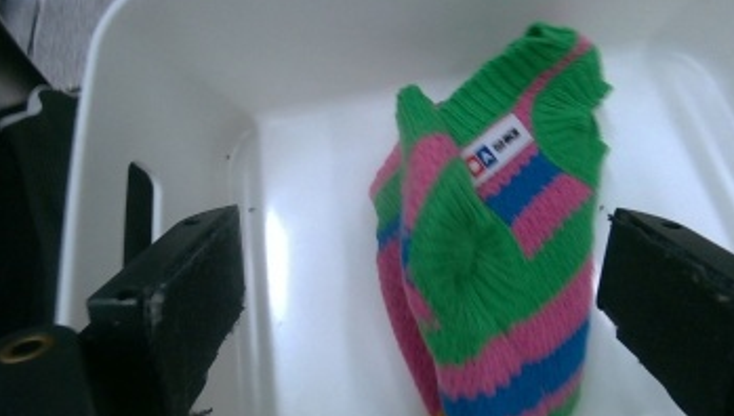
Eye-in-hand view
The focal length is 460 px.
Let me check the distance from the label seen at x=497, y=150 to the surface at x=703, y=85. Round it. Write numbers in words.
Twelve centimetres

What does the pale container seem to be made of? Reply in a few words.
Smooth, hard plastic

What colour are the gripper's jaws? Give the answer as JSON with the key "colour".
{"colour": "black"}

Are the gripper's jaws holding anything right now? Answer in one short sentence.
No, the jaws are open and don't appear to be holding anything.

